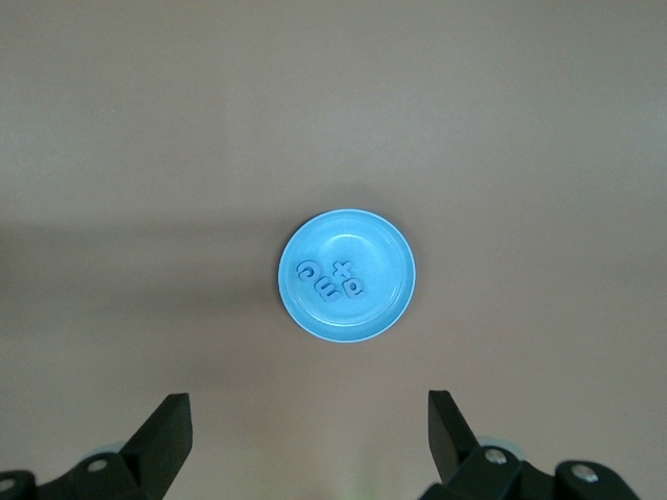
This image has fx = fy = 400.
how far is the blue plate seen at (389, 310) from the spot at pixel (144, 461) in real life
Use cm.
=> 50.1 centimeters
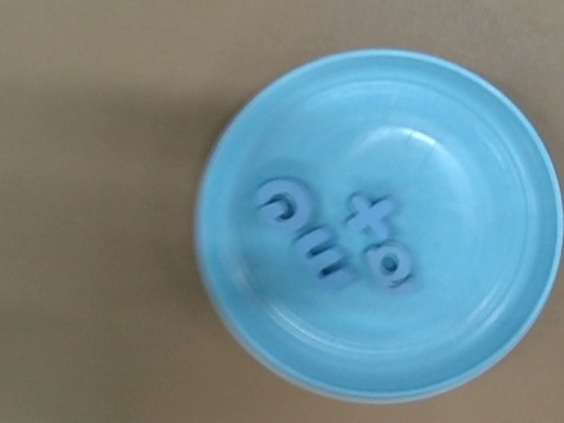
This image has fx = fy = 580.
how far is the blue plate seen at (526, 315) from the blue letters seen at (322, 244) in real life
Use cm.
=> 12.2 centimeters
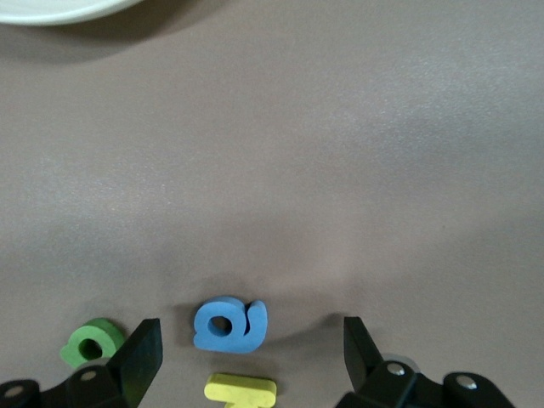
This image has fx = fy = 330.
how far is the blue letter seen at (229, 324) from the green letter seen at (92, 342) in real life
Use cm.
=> 7.0 centimeters
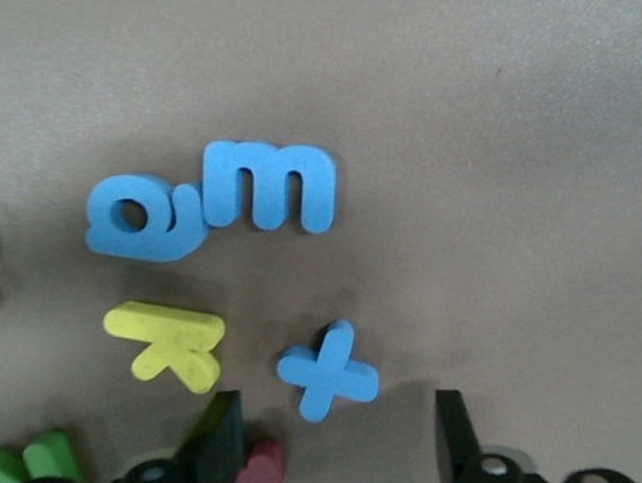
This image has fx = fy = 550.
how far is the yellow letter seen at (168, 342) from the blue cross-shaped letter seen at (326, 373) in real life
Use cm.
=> 4.7 centimeters
